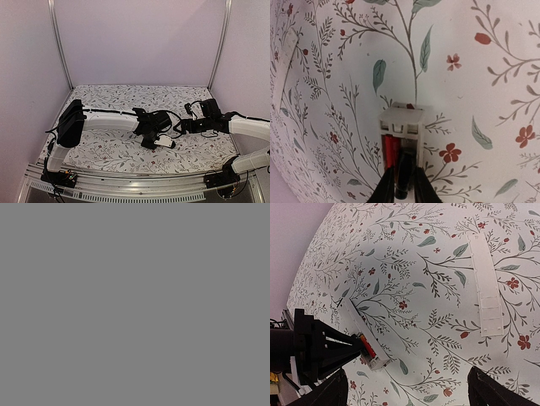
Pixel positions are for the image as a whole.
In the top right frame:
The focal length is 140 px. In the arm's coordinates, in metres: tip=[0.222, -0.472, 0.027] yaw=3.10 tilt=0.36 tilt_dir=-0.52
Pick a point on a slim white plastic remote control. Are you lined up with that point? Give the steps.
Slim white plastic remote control: at (287, 63)
Spot straight below the gripper: (413, 153)
Error right in the image ≈ -0.170 m
Error up in the image ≈ 0.083 m
Image right, in the arm's axes = (cos(yaw), sin(yaw)) = (cos(3.10), sin(3.10)) = (-0.999, 0.042)
Image up, in the arm's axes = (-sin(yaw), cos(yaw)) = (-0.042, -0.999)
Move = error right × image right + error up × image up = -0.170 × (-0.999, 0.042) + 0.083 × (-0.042, -0.999) = (0.166, -0.090) m
Target = tip + move = (0.222, -0.472) + (0.166, -0.090) = (0.388, -0.562) m
Distance to move = √(0.166² + (-0.090)²) = 0.189 m
Lined up (within 0.02 m)? 0.189 ≥ 0.02, so no
